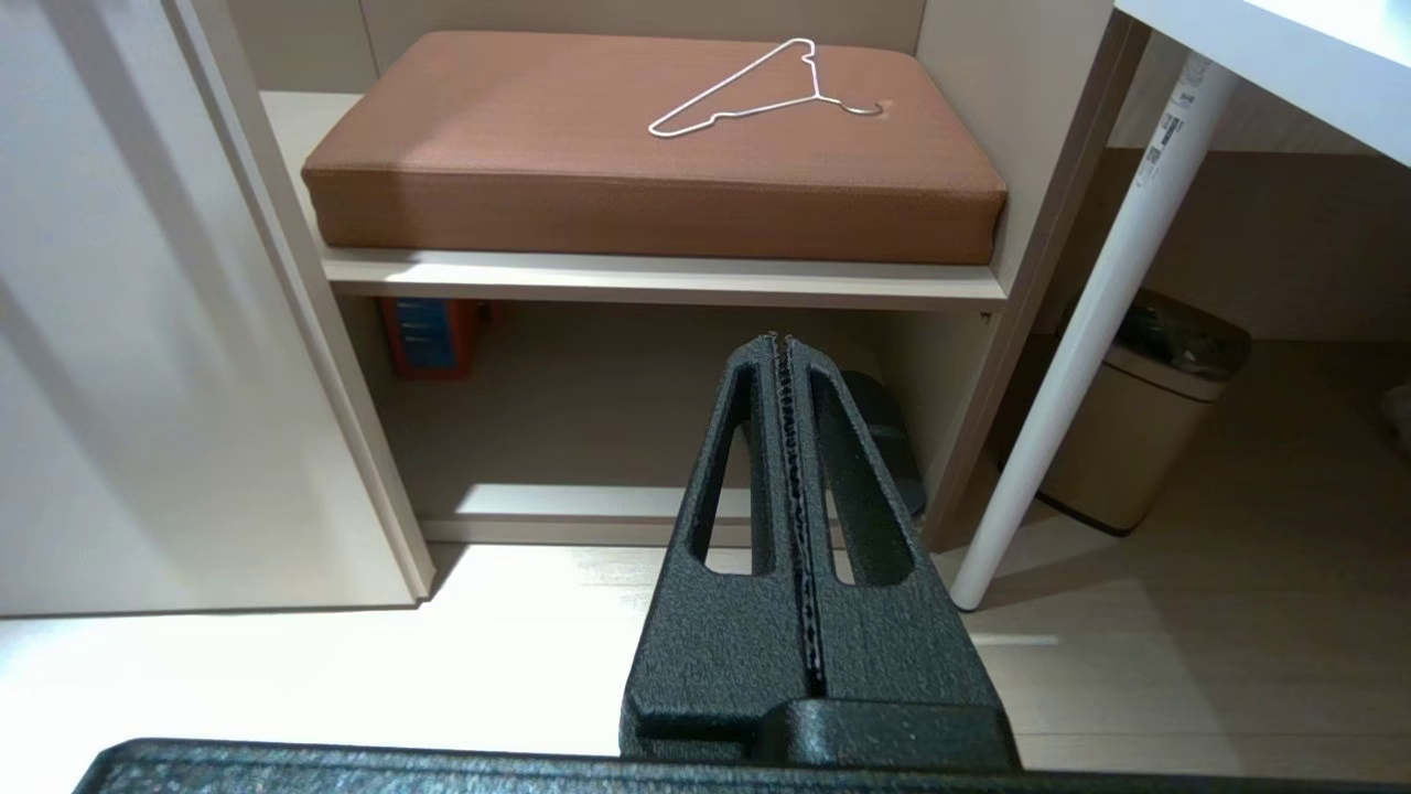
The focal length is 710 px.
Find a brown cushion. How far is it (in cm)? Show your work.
Location: (492, 152)
Endpoints: (326, 136), (982, 154)
Size in pixels = √((982 − 326)² + (154 − 136)²) = 656 px
True size ≈ 68.5 cm
Distance = focal length × true size ÷ size in pixels = 710 × 68.5 ÷ 656 = 74.1 cm
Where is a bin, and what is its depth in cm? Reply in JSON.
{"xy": [1177, 351], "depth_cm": 87.8}
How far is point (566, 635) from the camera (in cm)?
88.9
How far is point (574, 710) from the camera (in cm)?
82.3
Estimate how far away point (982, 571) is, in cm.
86.9
